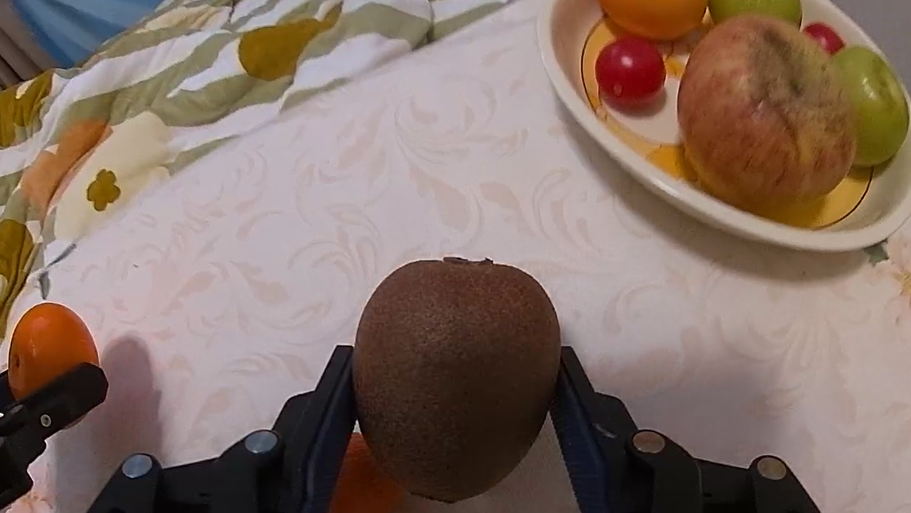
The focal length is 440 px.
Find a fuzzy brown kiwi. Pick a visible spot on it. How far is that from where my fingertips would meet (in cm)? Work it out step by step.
Where the fingertips would meet: pixel (455, 368), depth ≈ 12.9 cm
Fuzzy brown kiwi: pixel (456, 381), depth ≈ 8.8 cm
Forward = object depth - fingertip depth = 8.8 - 12.9 = -4.1 cm
Right of the fingertips ≈ 0.0 cm
Down from the fingertips ≈ -0.9 cm
Straight-line distance = sqrt(forward^2 + right^2 + down^2) = sqrt((-4.1)^2 + 0.0^2 + (-0.9)^2) = 4.2 cm
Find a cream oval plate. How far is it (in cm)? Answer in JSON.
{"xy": [565, 75], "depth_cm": 15.7}
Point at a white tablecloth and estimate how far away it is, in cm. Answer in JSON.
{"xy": [380, 203], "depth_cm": 18.7}
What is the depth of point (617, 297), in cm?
14.8
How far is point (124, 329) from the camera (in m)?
0.190
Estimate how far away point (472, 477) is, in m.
0.092
